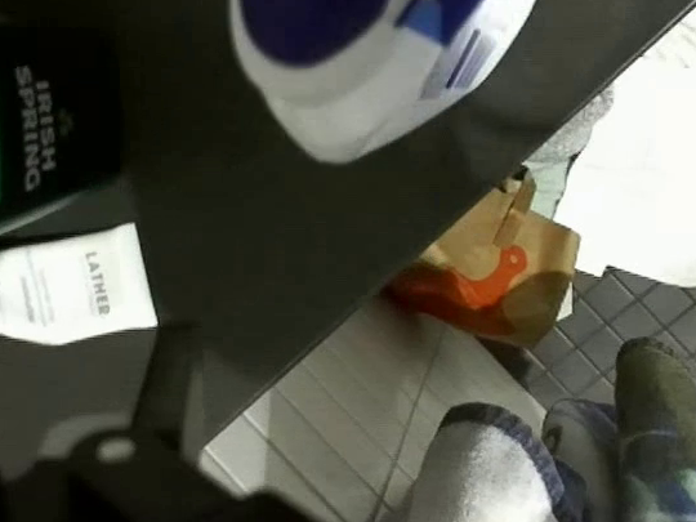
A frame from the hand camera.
### What's the camera depth reading for the brown paper bag located at [505, 277], in centimeters? Roughly is fine. Spell it out.
one hundred seven centimetres

### Calculate the distance from the small white Lather tube located at [52, 289] to the brown paper bag located at [505, 277]. Measure in centimeters. Roughly is fine. Spell it out.
seventy-two centimetres

### Checking: how far is the small white Lather tube located at [52, 289] from my camera right now, in centimeters? Roughly is fine. Spell it out.
forty-two centimetres

### How much farther from the camera is point [587, 373] than the dark shelf located at [261, 239], in centimeters? Roughly is fine. Spell it out.
ninety-seven centimetres

